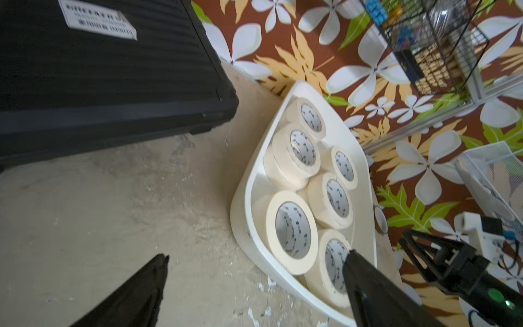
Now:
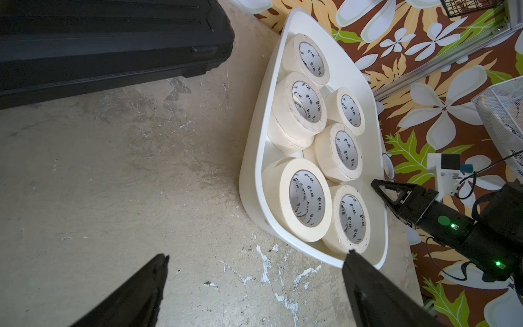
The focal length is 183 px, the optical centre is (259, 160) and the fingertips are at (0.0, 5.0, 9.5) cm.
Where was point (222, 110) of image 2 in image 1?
[222, 163]
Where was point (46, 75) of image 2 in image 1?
[71, 138]
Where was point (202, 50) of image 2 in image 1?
[210, 115]
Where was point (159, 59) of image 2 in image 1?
[171, 122]
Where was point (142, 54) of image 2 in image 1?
[158, 119]
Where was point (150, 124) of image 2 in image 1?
[154, 177]
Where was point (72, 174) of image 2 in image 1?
[71, 228]
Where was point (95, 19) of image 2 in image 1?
[123, 93]
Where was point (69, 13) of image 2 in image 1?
[101, 89]
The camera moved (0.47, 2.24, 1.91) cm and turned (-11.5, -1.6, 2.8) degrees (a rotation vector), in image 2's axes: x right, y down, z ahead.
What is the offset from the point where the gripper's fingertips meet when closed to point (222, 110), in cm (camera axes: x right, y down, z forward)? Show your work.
In image 1: (222, 163)
Lens distortion: small, but non-square pixels can throw off triangulation
Estimated depth: about 32.0 cm
Right of the camera: about -6.5 cm
Down from the camera: about -8.2 cm
From the fingertips = (right, down, depth) - fingertips = (-6.5, -8.2, 32.0) - (0.0, 5.0, 9.5) = (-6.5, -13.2, 22.5) cm
Is that point where the fingertips would close? no
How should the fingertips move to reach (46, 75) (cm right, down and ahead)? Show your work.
In image 1: (71, 138)
Lens distortion: small, but non-square pixels can throw off triangulation
Estimated depth: about 16.0 cm
Right of the camera: about -18.7 cm
Down from the camera: about -7.0 cm
From the fingertips = (right, down, depth) - fingertips = (-18.7, -7.0, 16.0) - (0.0, 5.0, 9.5) = (-18.7, -12.0, 6.5) cm
Is that point where the fingertips would close? no
